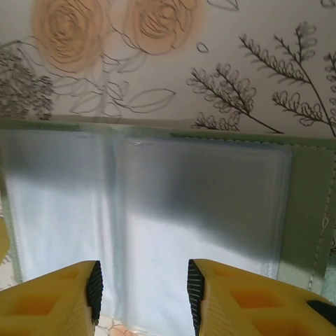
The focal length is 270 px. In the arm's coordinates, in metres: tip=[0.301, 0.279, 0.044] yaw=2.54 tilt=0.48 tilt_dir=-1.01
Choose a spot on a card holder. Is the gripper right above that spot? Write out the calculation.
Card holder: at (196, 204)
Spot straight below the gripper: (169, 239)
Gap right in the picture ≈ 0.011 m
Gap up in the picture ≈ 0.017 m
Picture right, in the arm's axes = (cos(yaw), sin(yaw)) = (cos(2.54), sin(2.54)) = (-0.824, 0.566)
Picture up, in the arm's axes = (-sin(yaw), cos(yaw)) = (-0.566, -0.824)
Move = gap right * picture right + gap up * picture up = 0.011 * (-0.824, 0.566) + 0.017 * (-0.566, -0.824) = (-0.019, -0.008) m
Goal = tip + move = (0.301, 0.279) + (-0.019, -0.008) = (0.282, 0.271) m
Length of the move = sqrt((-0.019)^2 + (-0.008)^2) = 0.021 m
Lined up (within 0.02 m)? 0.021 >= 0.02, so no
